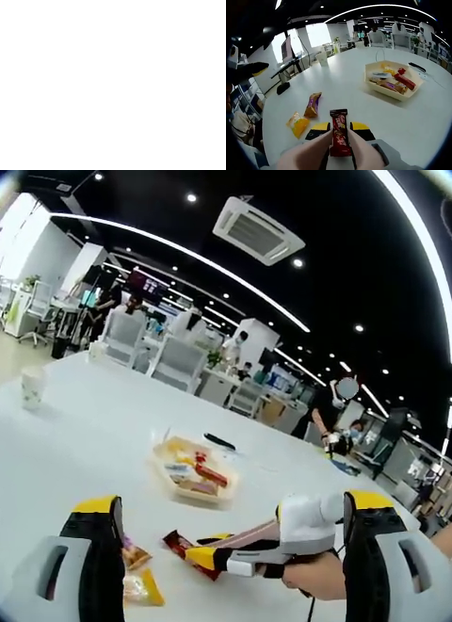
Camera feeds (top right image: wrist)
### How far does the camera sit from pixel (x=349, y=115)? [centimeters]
15.1

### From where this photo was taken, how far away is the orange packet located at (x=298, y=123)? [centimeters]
13.4

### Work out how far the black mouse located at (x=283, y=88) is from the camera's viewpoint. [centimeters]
32.8

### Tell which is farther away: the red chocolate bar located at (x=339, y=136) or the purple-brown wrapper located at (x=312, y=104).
purple-brown wrapper

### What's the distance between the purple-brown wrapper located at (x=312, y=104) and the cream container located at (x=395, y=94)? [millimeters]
193

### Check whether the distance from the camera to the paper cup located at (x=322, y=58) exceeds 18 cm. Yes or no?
yes

